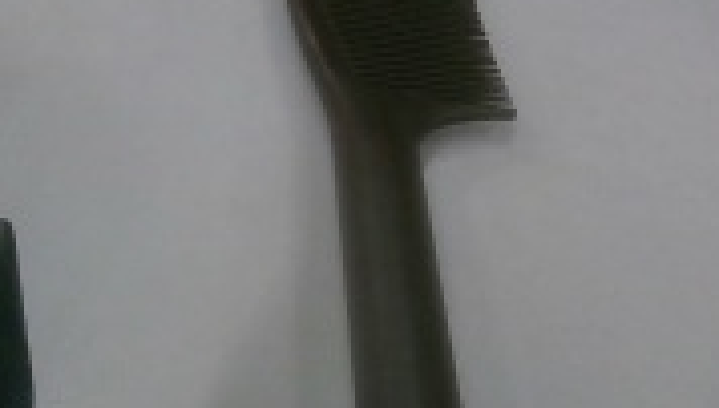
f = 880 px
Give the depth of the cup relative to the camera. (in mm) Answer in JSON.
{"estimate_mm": null}

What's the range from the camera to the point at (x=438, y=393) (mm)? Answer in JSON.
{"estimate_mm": 154}

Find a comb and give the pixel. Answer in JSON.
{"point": [393, 240]}

